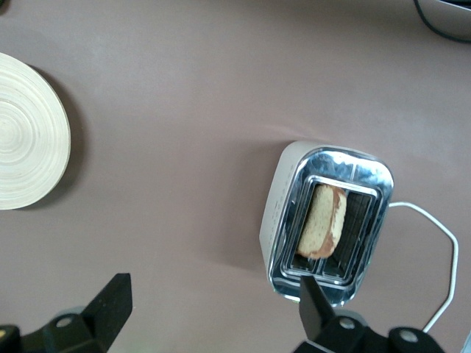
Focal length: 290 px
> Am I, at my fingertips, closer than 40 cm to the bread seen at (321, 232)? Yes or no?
Yes.
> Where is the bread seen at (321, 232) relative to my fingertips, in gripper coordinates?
12.6 cm to the right / 3.9 cm down / 21.7 cm forward.
